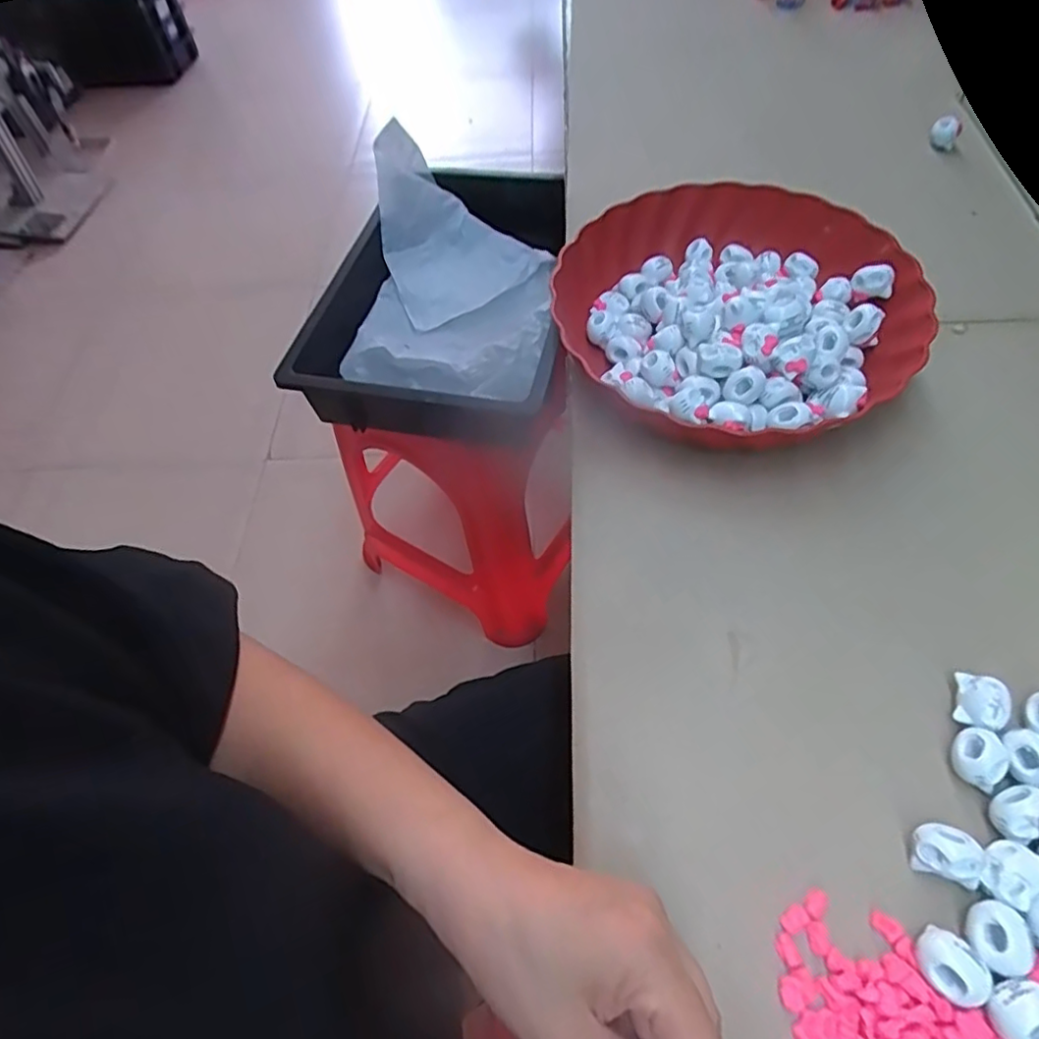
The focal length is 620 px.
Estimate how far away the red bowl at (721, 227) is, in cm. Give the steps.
Edge pixels: (553, 316), (937, 316)
Actual size ≈ 27.2 cm
Apparent size = 937 - 553 = 384 px
Distance = focal length × actual size / apparent size = 620 × 27.2 / 384 = 43.9 cm
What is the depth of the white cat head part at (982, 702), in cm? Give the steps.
Edge pixels: (983, 675), (983, 728)
Actual size ≈ 2.6 cm
Apparent size = 728 - 675 = 53 px
Distance = focal length × actual size / apparent size = 620 × 2.6 / 53 = 30.4 cm
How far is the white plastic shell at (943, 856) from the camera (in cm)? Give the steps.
Edge pixels: (911, 840), (985, 866)
Actual size ≈ 3.5 cm
Apparent size = √((985 - 911)² + (866 - 840)²) = 78 px
Distance = focal length × actual size / apparent size = 620 × 3.5 / 78 = 27.8 cm
